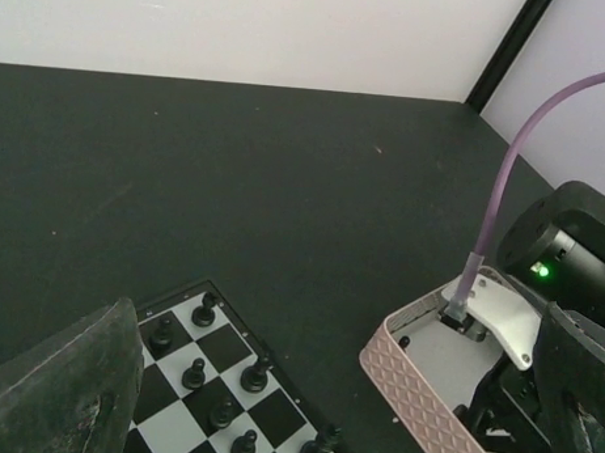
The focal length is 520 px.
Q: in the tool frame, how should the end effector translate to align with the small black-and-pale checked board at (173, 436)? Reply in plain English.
10.5 cm to the left and 22.2 cm down in the tool frame.

